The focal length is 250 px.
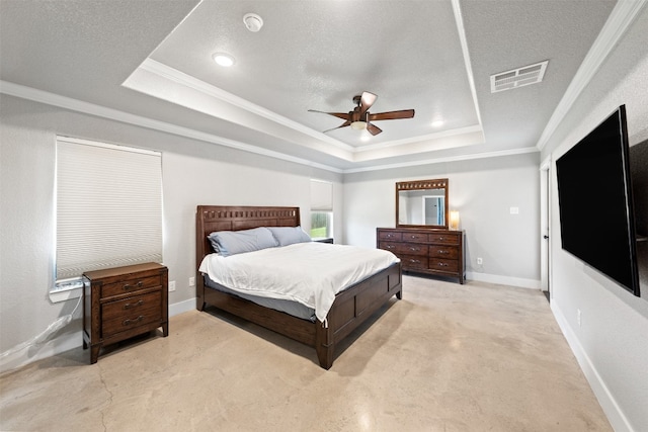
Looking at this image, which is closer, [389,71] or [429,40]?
[429,40]

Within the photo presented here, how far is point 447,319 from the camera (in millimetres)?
3182

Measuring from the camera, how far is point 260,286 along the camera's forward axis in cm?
269

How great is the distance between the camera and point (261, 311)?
2.76m

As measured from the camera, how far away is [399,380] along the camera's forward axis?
6.73 feet

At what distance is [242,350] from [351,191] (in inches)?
189

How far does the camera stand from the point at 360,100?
9.18ft

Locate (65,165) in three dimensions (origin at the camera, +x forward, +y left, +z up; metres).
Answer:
(2.57, 2.62, 0.51)

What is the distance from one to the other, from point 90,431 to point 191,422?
0.60m

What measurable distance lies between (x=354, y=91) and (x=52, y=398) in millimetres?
3823

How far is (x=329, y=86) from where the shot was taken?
111 inches

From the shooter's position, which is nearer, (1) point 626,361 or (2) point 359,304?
(1) point 626,361

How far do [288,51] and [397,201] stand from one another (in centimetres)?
422

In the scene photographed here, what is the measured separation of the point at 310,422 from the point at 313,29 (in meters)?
2.80

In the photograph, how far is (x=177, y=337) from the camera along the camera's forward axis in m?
2.77

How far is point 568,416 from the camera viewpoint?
169cm

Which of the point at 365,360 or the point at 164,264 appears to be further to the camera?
the point at 164,264

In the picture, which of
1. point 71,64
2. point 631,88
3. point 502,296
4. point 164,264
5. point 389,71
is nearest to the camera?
point 631,88

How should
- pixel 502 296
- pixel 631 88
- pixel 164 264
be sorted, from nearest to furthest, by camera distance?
pixel 631 88 → pixel 164 264 → pixel 502 296

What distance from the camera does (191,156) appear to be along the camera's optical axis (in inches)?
140

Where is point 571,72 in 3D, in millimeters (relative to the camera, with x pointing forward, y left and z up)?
(2057, -2004, 1164)

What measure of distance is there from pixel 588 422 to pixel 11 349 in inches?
177

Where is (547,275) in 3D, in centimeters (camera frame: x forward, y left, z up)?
(419, -368, -99)
